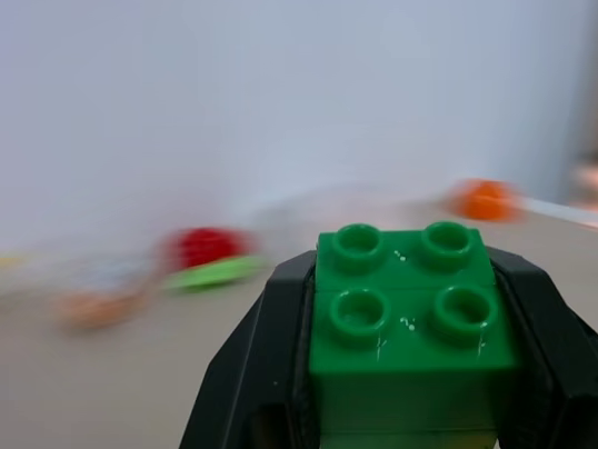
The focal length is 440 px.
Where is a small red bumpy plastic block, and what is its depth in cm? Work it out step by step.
Position in the image: (414, 362)
Endpoints: (310, 351), (515, 346)
Apparent size = √((515 − 310)² + (351 − 346)²) = 205 px
Real size ≈ 3.1 cm
Distance = focal length × real size ÷ apparent size = 440 × 3.1 ÷ 205 = 6.7 cm
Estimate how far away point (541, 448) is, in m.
0.060
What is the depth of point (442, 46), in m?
0.817
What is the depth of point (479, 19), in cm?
84.7
